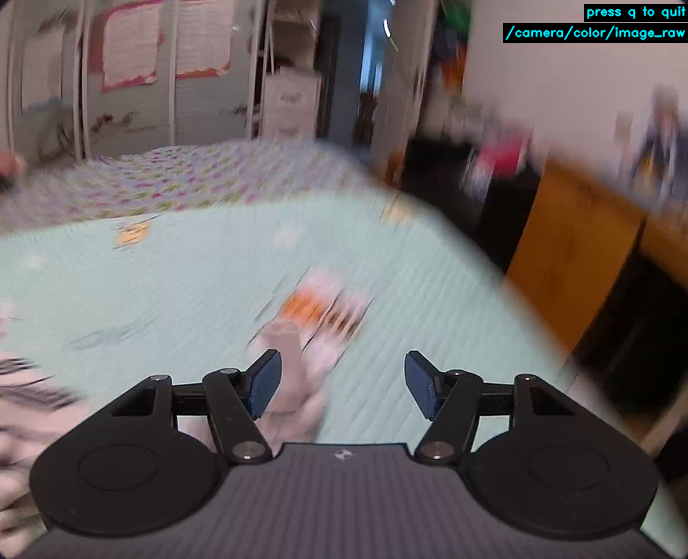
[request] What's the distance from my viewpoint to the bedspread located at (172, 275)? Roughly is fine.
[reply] ~443 millimetres
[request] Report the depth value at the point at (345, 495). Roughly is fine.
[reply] ~45 millimetres
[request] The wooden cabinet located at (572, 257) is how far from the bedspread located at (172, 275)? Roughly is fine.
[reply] ~1074 millimetres
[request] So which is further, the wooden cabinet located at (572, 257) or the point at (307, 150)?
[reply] The point at (307, 150)
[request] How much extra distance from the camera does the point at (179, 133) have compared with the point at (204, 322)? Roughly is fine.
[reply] ~1465 millimetres
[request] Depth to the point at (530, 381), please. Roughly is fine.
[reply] ~80 millimetres
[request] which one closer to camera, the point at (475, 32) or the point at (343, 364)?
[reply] The point at (343, 364)
